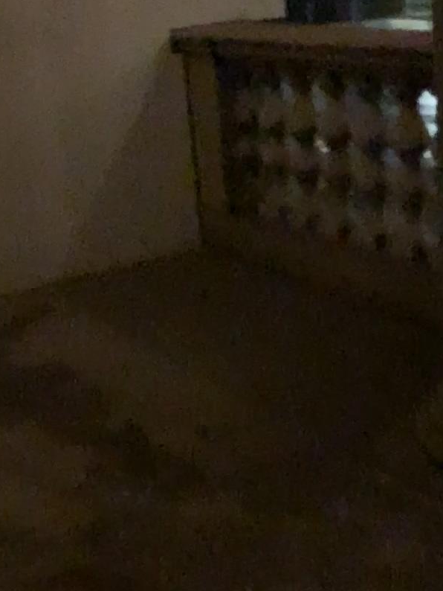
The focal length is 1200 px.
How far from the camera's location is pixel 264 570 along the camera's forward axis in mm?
2704

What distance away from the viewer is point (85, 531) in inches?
116

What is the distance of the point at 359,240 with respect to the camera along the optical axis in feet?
15.0

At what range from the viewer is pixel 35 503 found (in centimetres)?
313

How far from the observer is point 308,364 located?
394cm

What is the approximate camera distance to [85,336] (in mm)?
4381
